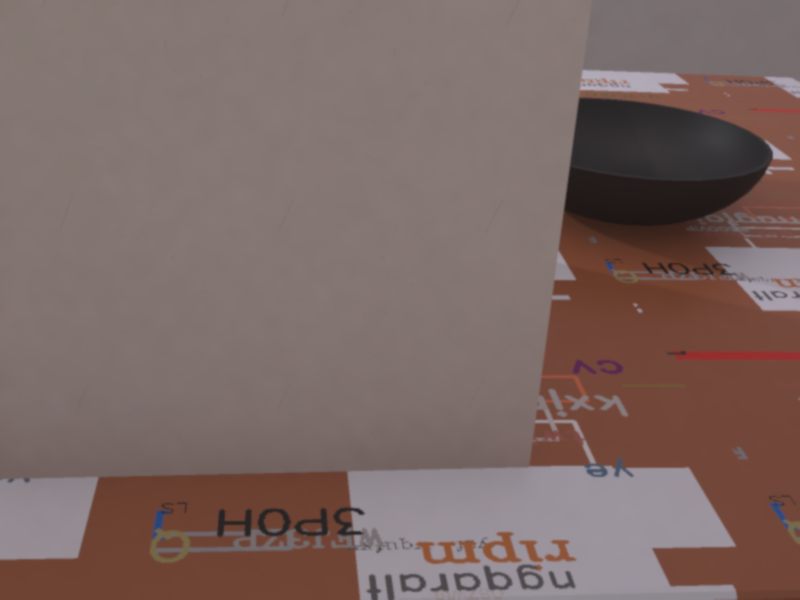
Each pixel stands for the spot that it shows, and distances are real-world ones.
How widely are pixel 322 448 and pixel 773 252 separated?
37.6 centimetres

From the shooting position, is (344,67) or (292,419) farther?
(292,419)

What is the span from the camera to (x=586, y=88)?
103.2cm

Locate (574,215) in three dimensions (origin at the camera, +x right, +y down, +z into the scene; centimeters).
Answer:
(11.6, -5.6, 71.2)

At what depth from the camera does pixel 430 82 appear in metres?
0.364

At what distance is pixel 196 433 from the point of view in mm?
413

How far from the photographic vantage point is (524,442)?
1.424 ft

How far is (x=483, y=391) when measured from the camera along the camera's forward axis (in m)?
0.421

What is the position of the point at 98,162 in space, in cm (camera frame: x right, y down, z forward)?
(-10.2, -4.7, 36.2)

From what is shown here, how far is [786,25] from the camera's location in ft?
13.938

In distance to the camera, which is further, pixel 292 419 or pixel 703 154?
pixel 703 154

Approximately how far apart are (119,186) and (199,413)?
0.095 m

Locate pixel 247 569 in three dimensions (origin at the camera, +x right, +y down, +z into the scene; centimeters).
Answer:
(-5.3, 9.4, 37.2)

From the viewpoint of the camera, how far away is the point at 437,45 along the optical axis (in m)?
0.359

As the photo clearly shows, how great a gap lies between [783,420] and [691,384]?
4.6cm

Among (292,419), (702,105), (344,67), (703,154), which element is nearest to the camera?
(344,67)

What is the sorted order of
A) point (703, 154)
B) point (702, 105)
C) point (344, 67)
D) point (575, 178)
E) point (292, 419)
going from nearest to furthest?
1. point (344, 67)
2. point (292, 419)
3. point (575, 178)
4. point (703, 154)
5. point (702, 105)

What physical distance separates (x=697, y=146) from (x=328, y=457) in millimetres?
460

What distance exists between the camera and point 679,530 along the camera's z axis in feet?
1.336

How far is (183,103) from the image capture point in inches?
14.04

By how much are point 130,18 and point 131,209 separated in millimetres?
65

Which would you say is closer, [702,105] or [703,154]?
[703,154]

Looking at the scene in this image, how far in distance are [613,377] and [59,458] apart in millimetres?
256
